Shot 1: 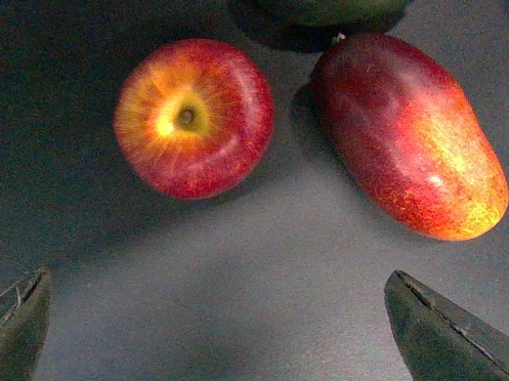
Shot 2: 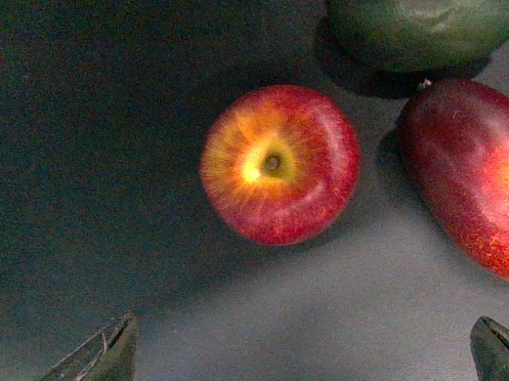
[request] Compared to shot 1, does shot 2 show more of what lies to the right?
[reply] No
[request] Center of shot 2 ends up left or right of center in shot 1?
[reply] Left
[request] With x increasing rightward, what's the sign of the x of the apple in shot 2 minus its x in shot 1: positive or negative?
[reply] Positive
